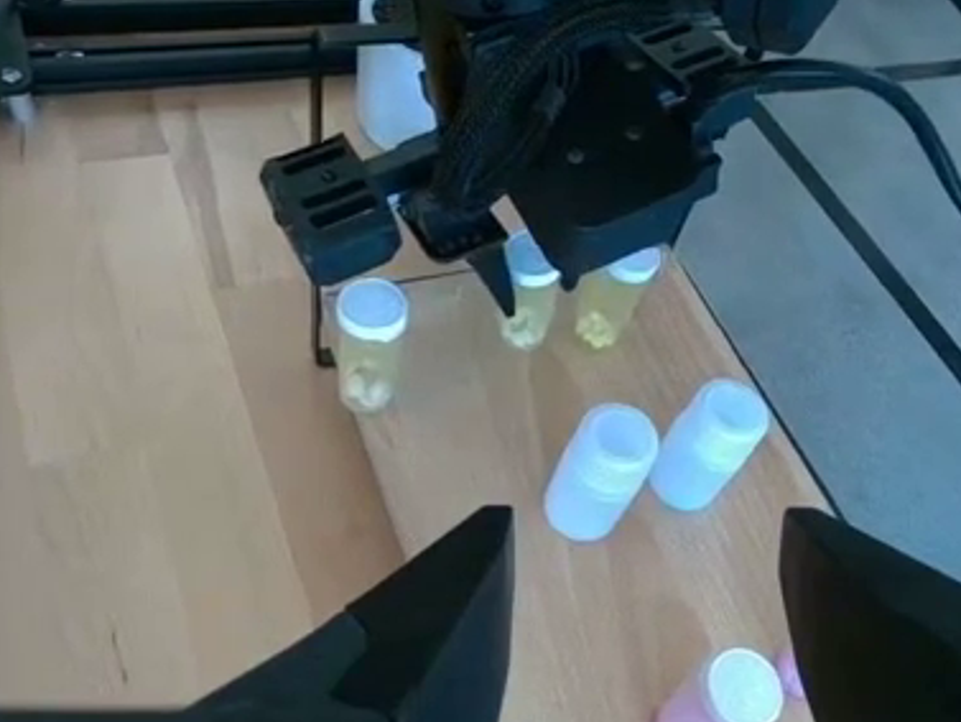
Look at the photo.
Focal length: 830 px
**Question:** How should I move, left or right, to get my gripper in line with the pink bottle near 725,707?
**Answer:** Right.

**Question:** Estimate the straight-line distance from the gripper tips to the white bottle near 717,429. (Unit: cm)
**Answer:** 23.0 centimetres.

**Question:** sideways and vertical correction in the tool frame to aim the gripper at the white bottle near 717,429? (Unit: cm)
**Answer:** Right: 4.9 centimetres; down: 6.8 centimetres.

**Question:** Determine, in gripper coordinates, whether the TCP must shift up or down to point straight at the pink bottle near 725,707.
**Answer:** Down.

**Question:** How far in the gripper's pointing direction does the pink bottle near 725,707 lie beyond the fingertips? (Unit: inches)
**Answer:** 4.7 inches.

